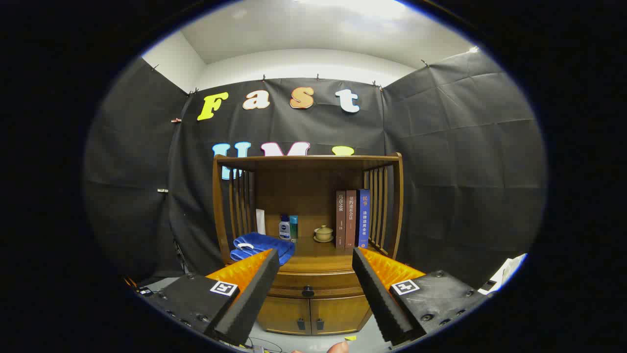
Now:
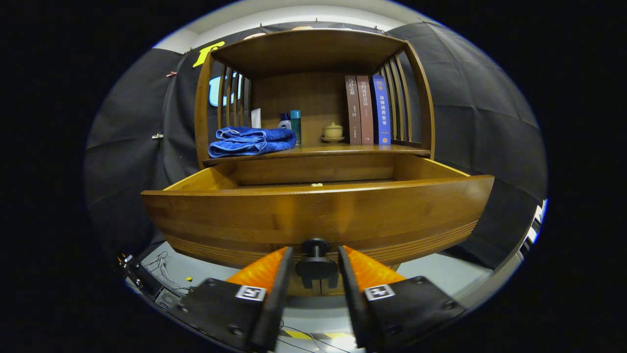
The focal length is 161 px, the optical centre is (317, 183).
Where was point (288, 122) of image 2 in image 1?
[287, 224]
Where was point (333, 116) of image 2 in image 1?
[325, 217]
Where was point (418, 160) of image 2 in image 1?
hidden
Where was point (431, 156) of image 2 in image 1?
hidden
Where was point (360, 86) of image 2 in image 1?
[348, 202]
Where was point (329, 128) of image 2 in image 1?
[320, 233]
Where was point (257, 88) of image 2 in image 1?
[260, 178]
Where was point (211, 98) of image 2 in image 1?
hidden
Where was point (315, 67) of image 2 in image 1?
[312, 169]
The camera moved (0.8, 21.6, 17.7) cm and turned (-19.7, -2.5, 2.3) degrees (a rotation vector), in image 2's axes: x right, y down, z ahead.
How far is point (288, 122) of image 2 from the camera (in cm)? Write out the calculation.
In image 1: (287, 224)
Lens distortion: too large to triangulate
Depth by eye ~ 54.1 cm
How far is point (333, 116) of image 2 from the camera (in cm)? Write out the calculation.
In image 1: (325, 217)
Lens distortion: too large to triangulate
Depth by eye ~ 58.6 cm
